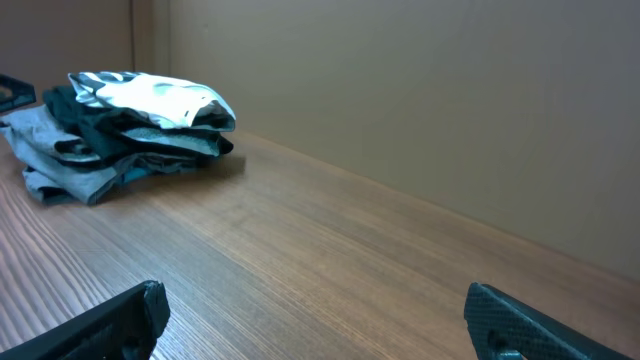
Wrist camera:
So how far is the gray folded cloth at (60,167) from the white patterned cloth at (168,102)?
17.8cm

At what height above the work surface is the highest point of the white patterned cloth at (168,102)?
14.9cm

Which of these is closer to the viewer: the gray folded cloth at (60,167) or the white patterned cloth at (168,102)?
the gray folded cloth

